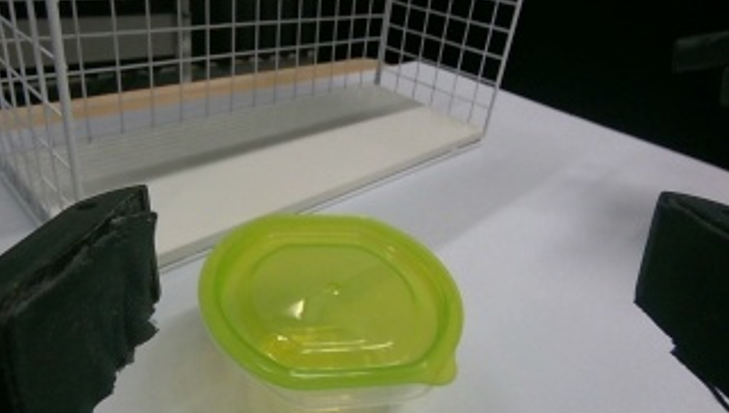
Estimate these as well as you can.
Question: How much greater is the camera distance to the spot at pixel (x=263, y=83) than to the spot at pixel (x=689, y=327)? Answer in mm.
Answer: around 478 millimeters

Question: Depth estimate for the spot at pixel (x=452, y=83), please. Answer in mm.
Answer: around 690 millimeters

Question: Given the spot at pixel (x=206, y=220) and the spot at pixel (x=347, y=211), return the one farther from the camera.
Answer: the spot at pixel (x=347, y=211)

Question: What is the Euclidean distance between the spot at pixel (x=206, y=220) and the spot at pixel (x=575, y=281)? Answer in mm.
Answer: around 246 millimeters

